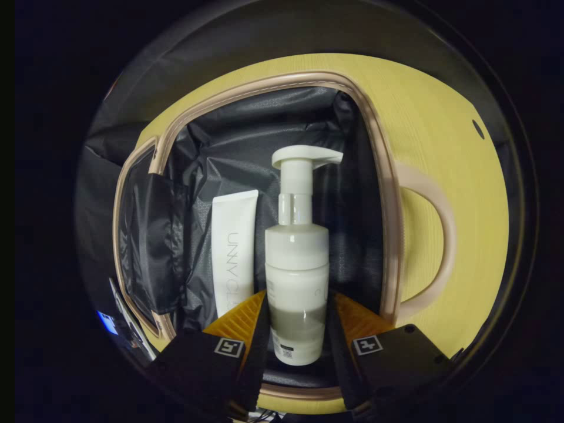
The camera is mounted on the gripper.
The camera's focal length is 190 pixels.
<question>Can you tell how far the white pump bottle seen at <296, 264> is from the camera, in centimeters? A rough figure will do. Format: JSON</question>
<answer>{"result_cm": 10}</answer>
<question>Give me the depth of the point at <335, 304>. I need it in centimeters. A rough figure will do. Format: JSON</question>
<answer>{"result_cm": 11}</answer>
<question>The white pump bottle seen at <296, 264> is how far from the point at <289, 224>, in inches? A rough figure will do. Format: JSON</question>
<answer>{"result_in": 1}</answer>
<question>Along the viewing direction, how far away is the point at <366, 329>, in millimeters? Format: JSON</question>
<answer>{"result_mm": 75}</answer>
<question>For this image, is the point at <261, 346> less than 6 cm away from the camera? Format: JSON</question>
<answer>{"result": false}</answer>
